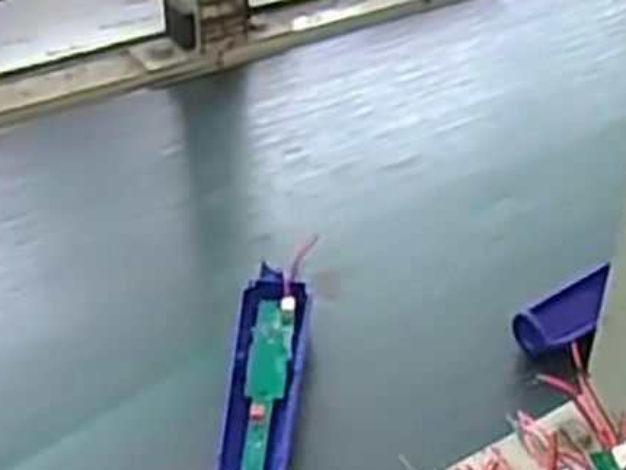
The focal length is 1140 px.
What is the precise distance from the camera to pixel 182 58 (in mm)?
854

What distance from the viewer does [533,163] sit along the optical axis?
2.493ft

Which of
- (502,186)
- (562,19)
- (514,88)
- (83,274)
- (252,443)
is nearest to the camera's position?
(252,443)

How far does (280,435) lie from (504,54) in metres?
0.436

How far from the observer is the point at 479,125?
0.799 meters

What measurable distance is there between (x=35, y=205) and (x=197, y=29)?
20.8cm

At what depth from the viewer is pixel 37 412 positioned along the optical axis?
57.6 cm

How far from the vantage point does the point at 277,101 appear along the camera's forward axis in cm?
82.7

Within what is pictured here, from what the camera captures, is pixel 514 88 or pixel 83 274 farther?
pixel 514 88

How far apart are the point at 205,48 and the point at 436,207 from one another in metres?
0.240

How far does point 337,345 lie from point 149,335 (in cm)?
10.2

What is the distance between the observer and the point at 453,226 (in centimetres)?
71.1

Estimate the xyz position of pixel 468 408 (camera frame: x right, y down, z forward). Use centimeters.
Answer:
(8.2, 9.1, 60.1)

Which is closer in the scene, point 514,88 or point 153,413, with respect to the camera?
point 153,413

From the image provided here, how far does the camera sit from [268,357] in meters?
0.593

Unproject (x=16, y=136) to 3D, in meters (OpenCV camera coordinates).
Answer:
(-0.200, -0.067, 0.785)

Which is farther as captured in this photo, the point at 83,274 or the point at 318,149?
the point at 318,149

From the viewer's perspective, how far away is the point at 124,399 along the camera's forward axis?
584 mm

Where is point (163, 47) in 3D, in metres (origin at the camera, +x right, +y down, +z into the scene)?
(-0.111, -0.140, 0.858)

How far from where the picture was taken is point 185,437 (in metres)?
0.565

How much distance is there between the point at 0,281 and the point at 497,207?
1.002 feet

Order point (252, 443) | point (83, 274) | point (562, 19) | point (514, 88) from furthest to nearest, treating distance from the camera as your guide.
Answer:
1. point (562, 19)
2. point (514, 88)
3. point (83, 274)
4. point (252, 443)

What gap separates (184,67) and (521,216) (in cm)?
28.6
